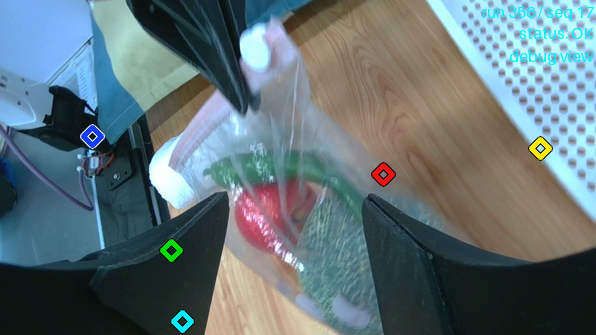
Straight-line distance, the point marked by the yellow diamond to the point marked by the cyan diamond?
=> They're about 33.4 cm apart.
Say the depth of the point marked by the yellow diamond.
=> 28.1 cm from the camera.
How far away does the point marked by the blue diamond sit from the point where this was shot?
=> Depth: 51.4 cm.
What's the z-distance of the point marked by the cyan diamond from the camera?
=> Close to 9.2 cm.
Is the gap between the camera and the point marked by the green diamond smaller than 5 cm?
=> No.
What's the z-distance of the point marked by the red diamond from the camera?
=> Around 34.5 cm.
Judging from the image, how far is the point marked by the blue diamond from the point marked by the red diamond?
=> Roughly 48.6 cm in a straight line.
